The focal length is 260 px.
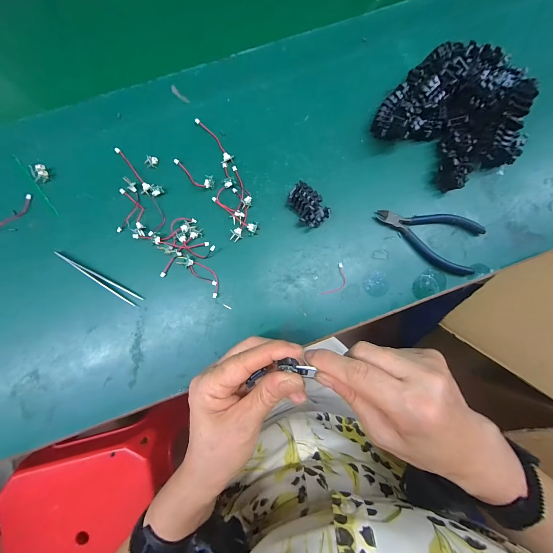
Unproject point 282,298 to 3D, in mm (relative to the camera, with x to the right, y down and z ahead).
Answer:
(6, 24, 283)

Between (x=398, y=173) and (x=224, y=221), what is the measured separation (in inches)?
8.15

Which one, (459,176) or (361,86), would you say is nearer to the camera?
(459,176)

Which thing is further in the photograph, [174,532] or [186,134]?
[186,134]

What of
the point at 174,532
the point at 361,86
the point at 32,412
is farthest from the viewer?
the point at 361,86

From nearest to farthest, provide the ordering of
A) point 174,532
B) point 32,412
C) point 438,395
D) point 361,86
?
point 438,395 < point 174,532 < point 32,412 < point 361,86

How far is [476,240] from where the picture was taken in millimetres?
298

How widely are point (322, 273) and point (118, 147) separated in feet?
0.89

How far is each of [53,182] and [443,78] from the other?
17.12 inches

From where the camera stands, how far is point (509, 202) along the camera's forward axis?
301mm

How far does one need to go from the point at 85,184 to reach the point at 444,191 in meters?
0.40

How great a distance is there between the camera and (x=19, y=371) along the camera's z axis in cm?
26.8

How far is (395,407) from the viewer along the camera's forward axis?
165mm

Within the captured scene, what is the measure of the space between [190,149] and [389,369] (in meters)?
0.30

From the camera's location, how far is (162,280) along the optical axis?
11.00 inches

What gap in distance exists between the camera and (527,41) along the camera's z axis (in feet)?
1.20

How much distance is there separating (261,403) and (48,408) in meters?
0.24

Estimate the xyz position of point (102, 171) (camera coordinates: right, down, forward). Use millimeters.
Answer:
(-194, -117, 290)

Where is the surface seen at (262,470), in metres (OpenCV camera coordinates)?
(-0.016, 0.234, 0.315)

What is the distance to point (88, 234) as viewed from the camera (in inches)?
11.28

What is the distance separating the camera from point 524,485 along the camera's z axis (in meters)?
0.20

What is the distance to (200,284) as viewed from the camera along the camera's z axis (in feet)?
0.92

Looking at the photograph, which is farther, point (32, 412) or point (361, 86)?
point (361, 86)
